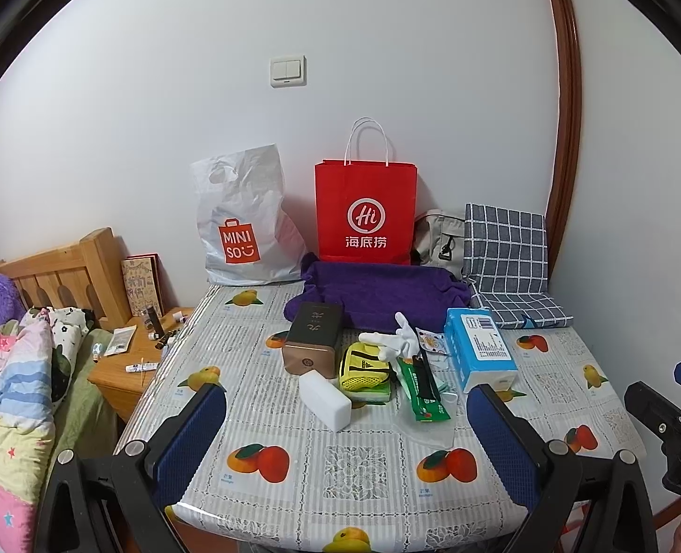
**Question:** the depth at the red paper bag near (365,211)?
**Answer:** 0.648 m

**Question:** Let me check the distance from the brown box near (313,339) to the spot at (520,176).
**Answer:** 0.751 m

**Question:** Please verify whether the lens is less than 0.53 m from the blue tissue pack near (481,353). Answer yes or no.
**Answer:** yes

